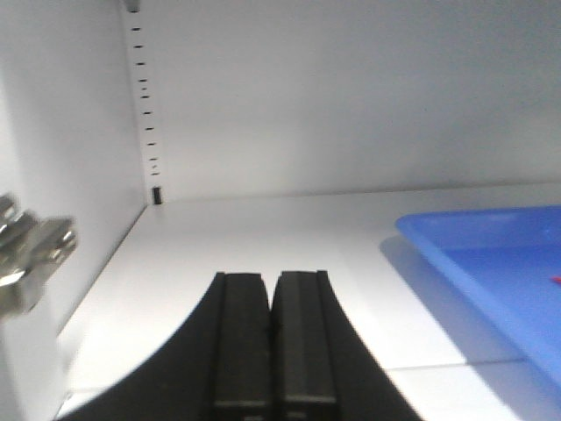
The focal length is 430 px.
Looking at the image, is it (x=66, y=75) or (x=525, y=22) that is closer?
(x=66, y=75)

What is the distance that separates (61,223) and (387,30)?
46.0 cm

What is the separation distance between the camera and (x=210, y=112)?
53.7 cm

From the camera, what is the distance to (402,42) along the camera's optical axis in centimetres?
53.3

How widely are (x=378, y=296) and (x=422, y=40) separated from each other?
36.1cm

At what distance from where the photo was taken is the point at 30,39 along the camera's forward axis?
274mm

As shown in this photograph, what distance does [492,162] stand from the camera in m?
0.581

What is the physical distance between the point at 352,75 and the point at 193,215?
10.31 inches

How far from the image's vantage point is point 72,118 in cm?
33.4

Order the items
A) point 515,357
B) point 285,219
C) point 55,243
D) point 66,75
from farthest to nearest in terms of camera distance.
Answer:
point 285,219 → point 66,75 → point 515,357 → point 55,243

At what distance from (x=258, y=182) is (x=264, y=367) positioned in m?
0.490

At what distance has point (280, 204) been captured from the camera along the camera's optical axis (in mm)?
536

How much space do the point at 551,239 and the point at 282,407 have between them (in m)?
0.406

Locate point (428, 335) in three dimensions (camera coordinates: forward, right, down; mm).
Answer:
(267, 98, 89)

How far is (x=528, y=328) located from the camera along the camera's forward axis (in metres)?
0.218

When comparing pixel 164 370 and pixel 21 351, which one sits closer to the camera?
pixel 164 370

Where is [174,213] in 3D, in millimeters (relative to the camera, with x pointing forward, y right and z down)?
(517, -114, 26)

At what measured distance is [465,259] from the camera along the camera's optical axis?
362 millimetres

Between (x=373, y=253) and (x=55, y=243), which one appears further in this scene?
(x=373, y=253)

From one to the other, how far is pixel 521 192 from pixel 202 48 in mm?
436

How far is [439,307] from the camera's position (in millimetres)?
298

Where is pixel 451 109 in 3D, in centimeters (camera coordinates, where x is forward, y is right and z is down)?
(55.9, 23.6, -10.7)

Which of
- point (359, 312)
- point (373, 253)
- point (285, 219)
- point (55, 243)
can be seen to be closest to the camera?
point (55, 243)
